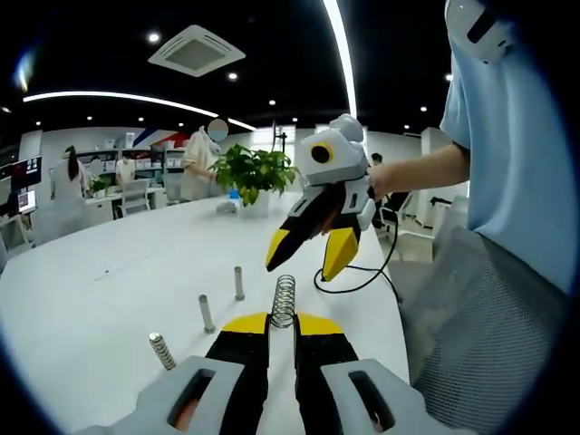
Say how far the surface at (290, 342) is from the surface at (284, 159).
71.6cm.
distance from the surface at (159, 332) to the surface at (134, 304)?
9.2cm.
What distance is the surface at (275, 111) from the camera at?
468.0cm.
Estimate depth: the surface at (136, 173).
382.4cm.
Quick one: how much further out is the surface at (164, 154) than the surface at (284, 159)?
275.7cm.
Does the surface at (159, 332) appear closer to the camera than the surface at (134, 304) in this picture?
Yes.
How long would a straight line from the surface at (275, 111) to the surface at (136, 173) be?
419.2cm.
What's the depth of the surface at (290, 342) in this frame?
21.2cm.
